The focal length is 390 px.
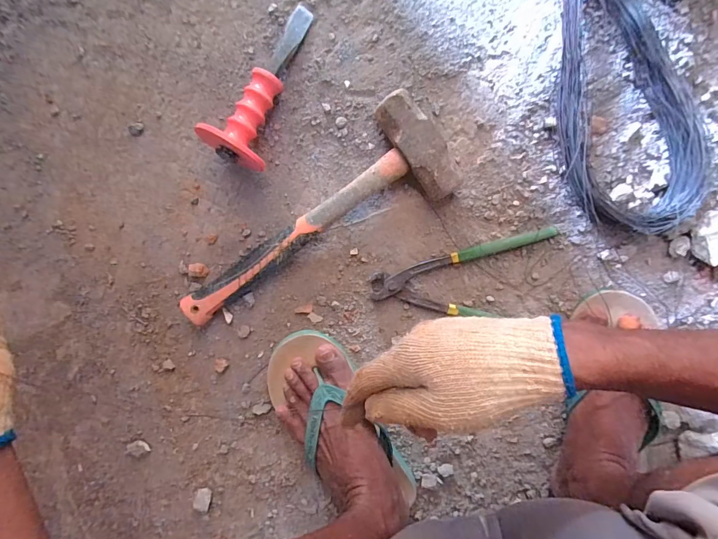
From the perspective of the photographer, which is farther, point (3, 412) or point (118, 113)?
point (118, 113)

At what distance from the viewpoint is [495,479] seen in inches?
20.09

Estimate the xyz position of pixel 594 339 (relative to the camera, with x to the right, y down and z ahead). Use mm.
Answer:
(148, 44, 246)

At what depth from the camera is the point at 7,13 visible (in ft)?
1.399

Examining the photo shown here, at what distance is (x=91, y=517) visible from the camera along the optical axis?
0.515m

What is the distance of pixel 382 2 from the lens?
1.383 feet

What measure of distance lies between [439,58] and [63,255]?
486 mm

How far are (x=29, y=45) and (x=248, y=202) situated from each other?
28.8 cm

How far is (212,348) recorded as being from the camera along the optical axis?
48.8cm

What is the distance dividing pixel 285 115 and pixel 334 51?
8.6cm

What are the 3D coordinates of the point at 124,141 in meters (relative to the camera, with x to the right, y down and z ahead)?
(-0.267, -0.146, 0.449)

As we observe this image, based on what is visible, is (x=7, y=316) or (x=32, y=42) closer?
(x=32, y=42)

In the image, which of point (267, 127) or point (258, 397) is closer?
point (267, 127)

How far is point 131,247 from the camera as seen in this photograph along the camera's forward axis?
46.7cm

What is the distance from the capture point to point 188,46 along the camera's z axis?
0.432 m

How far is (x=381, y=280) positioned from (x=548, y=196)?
0.704 feet

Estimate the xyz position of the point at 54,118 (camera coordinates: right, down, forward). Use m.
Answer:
(-0.341, -0.169, 0.442)

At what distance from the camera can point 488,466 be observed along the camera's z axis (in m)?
0.507

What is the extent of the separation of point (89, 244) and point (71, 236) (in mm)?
22

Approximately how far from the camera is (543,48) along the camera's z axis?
42.3cm

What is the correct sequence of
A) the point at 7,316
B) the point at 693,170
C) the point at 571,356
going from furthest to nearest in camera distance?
the point at 7,316
the point at 693,170
the point at 571,356

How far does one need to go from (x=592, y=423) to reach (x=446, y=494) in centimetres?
20.4

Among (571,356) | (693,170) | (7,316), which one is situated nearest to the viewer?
(571,356)
